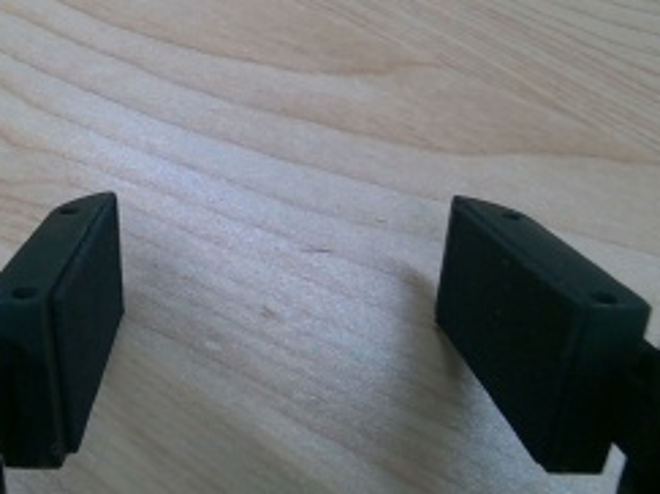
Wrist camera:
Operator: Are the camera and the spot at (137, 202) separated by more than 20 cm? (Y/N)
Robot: N.
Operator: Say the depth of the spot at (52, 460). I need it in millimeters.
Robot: I'd say 65 mm.
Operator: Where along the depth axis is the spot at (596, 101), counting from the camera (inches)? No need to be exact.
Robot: Its depth is about 6 in.
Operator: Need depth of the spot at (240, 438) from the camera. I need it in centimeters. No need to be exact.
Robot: Roughly 10 cm.
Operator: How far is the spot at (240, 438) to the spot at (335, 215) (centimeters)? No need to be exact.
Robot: I'd say 5 cm.
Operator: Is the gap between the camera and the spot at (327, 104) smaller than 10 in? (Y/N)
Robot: Y.
